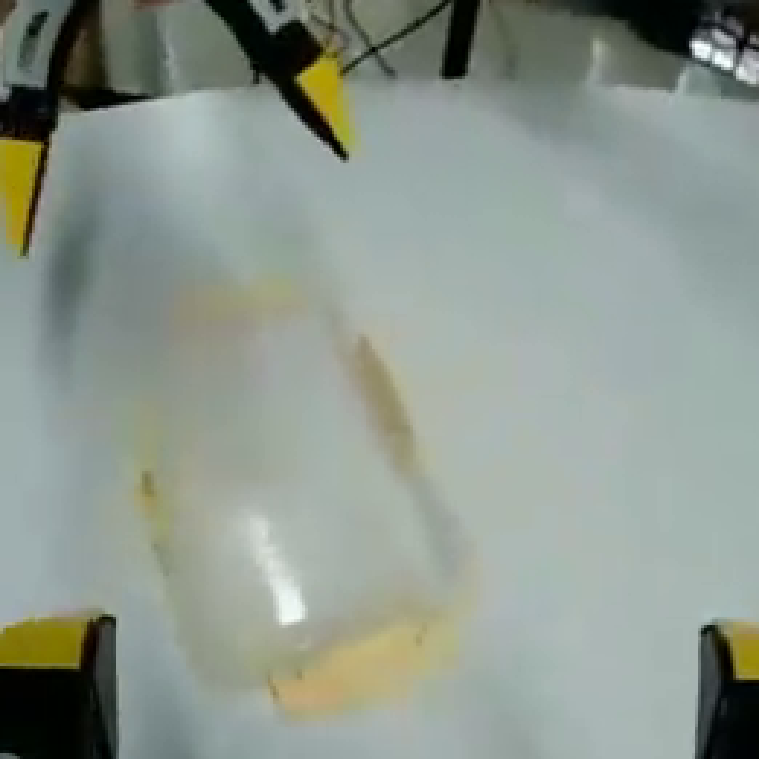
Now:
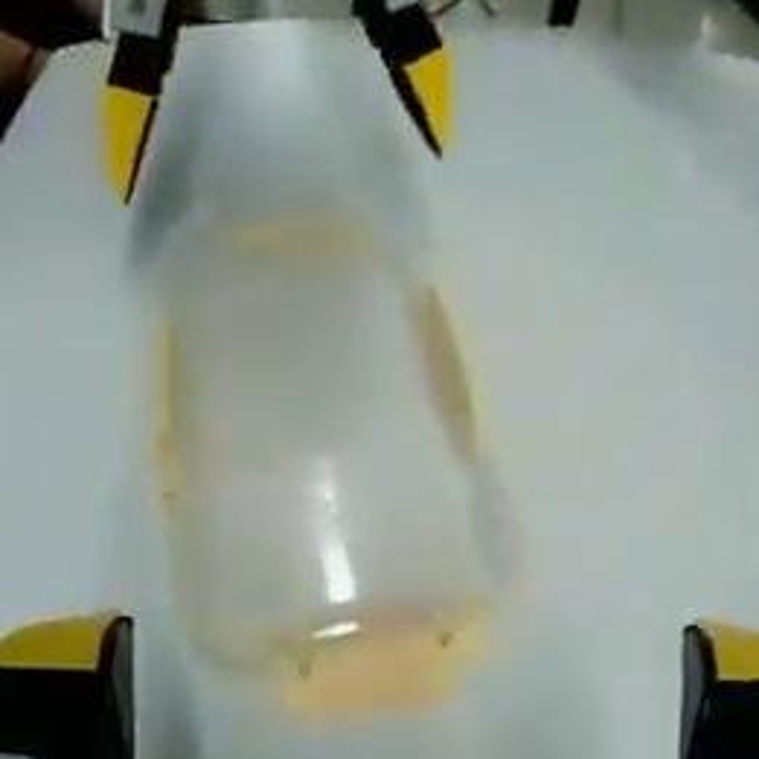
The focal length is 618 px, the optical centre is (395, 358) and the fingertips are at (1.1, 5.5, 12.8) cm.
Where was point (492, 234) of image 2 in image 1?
[409, 278]
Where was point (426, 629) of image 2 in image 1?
[398, 629]
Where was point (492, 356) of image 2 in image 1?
[421, 387]
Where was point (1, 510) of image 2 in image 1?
out of view
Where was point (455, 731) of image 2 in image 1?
[436, 713]
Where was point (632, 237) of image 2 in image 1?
[538, 268]
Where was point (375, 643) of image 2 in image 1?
[355, 645]
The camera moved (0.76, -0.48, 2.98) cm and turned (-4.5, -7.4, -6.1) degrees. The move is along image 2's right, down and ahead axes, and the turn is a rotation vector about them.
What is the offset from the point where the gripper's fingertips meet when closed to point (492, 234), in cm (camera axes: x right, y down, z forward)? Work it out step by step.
Same point in image 1: (409, 278)
Lens distortion: small
With the camera's turn undone = (409, 278) rotated by (4.5, 7.4, 6.1) degrees = (501, 233)
Disparity in x = 501 - 492 = 9 px, too small to triangulate
Depth ≈ 29.7 cm
Right of the camera ≈ 4.8 cm
Down from the camera ≈ -6.1 cm
From the fingertips = (right, down, depth) - fingertips = (4.8, -6.1, 29.7) - (1.1, 5.5, 12.8) = (3.7, -11.6, 16.9) cm
Between the fingers? no
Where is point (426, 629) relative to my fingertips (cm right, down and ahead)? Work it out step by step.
Same point in image 1: (398, 629)
Lens distortion: significant, but it mostly cancels in the depth
With the camera's turn undone = (398, 629) rotated by (4.5, 7.4, 6.1) degrees = (451, 577)
Disparity in y = 577 - 629 = -52 px
Pixels from centre = 577 - 358 = 219 px
Depth = (focal length · move down - pixels from centre · move ahead) / disparity = (618 · (-0.48) - 219 · 2.98) / (-52) = (-296.64 - 652.62) / (-52) = -949.26 / (-52) = 18.3 cm
Right of the camera ≈ 1.0 cm
Down from the camera ≈ 8.7 cm
From the fingertips = (right, down, depth) - fingertips = (1.0, 8.7, 18.3) - (1.1, 5.5, 12.8) = (-0.1, 3.2, 5.5) cm
Between the fingers? no
